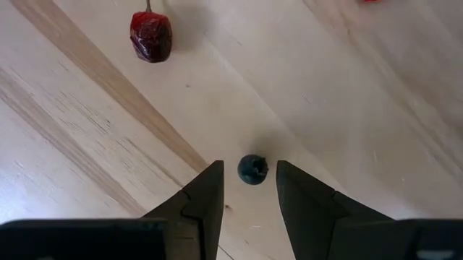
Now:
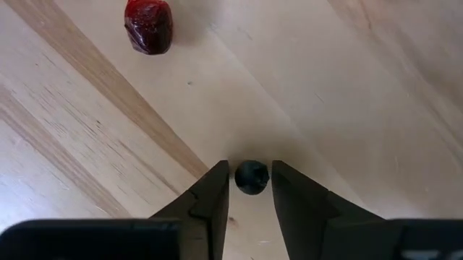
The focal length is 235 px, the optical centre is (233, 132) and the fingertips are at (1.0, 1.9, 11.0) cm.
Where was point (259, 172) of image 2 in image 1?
[257, 164]
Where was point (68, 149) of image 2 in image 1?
[82, 145]
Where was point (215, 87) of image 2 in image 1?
[211, 89]
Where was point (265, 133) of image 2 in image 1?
[257, 130]
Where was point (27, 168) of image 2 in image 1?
[47, 163]
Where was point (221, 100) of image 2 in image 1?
[217, 101]
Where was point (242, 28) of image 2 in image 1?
[234, 36]
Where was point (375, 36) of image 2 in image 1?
[354, 41]
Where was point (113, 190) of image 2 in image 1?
[123, 183]
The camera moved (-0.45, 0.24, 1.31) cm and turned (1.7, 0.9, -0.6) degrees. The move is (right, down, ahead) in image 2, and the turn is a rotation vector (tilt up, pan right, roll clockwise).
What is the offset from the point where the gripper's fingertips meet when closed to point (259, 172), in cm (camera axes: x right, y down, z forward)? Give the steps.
Same point in image 1: (257, 164)
Lens distortion: small
Corrected for the turn = (257, 164) rotated by (-1.7, -0.9, 0.6) degrees = (253, 171)
Parallax in x = 253 - 259 = -6 px, too small to triangulate
Depth by eye ~ 10.5 cm
Right of the camera = (x - centre x) * depth / focal length = (259 - 233) * 10.5 / 235 = 1.2 cm
Down from the camera = (y - centre y) * depth / focal length = (172 - 132) * 10.5 / 235 = 1.8 cm
Offset = (right, down, depth) - fingertips = (1.2, 1.8, 10.5) - (1.0, 1.9, 11.0) = (0.2, -0.1, -0.5) cm
Between the fingers? yes
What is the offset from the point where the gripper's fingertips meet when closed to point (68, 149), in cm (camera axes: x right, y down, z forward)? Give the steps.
Same point in image 1: (82, 145)
Lens distortion: small
Corrected for the turn = (82, 145) rotated by (-1.7, -0.9, 0.6) degrees = (76, 151)
Parallax in x = 76 - 68 = 8 px, too small to triangulate
Depth by eye ~ 11.0 cm
Right of the camera = (x - centre x) * depth / focal length = (68 - 233) * 11.0 / 235 = -7.7 cm
Down from the camera = (y - centre y) * depth / focal length = (149 - 132) * 11.0 / 235 = 0.8 cm
Offset = (right, down, depth) - fingertips = (-7.7, 0.8, 11.0) - (1.0, 1.9, 11.0) = (-8.7, -1.1, 0.0) cm
Between the fingers? no
